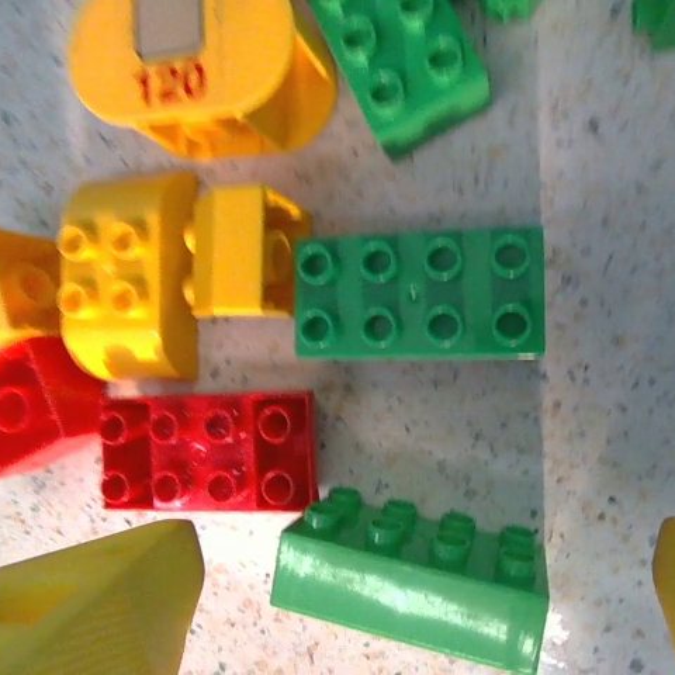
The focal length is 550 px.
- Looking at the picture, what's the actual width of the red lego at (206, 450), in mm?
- around 31 millimeters
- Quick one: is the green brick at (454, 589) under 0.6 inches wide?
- nope
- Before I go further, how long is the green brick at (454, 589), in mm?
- around 62 millimeters
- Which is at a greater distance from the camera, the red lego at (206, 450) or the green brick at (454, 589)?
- the red lego
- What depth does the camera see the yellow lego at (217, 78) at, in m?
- around 0.134 meters
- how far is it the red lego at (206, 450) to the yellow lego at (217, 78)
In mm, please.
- around 95 millimeters
